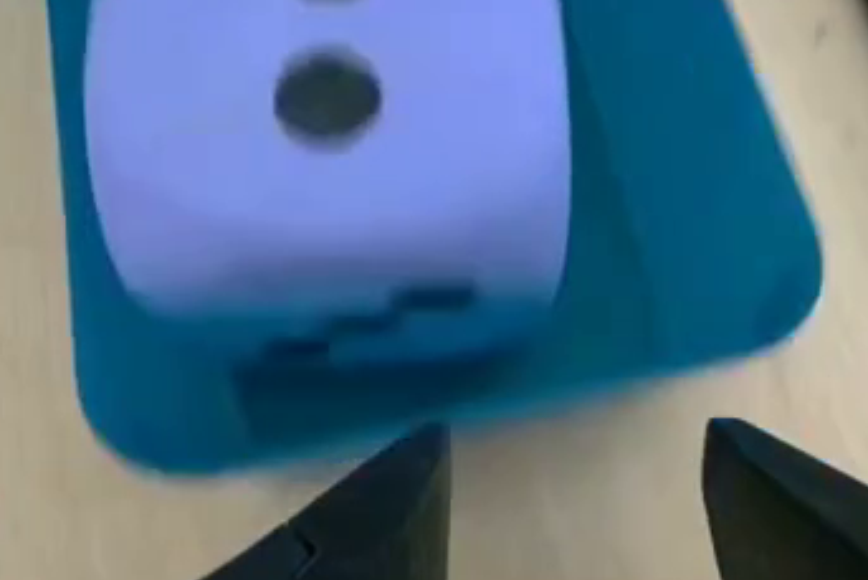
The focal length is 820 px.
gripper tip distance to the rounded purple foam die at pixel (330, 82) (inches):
2.6
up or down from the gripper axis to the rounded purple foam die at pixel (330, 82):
up
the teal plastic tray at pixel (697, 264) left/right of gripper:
right
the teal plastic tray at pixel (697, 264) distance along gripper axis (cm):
7.9
